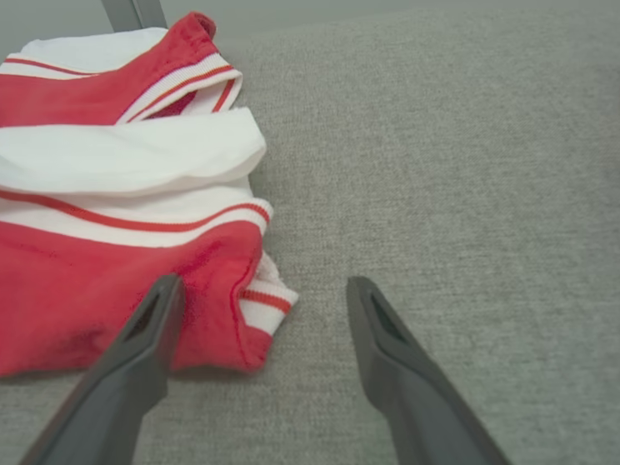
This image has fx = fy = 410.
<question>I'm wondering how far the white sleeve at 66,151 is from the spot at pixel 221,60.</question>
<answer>9.9 centimetres.</answer>
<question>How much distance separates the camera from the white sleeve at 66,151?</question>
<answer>13.1 centimetres.</answer>
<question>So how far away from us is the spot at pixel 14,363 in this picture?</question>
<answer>9.9 centimetres.</answer>
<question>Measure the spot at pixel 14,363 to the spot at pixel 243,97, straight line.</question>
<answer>15.6 centimetres.</answer>
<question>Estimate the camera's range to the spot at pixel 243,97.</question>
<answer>20.7 centimetres.</answer>
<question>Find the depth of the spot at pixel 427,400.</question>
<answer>7.4 centimetres.</answer>
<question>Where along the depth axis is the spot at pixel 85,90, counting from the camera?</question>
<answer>20.8 centimetres.</answer>
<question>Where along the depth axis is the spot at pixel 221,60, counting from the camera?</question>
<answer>20.2 centimetres.</answer>
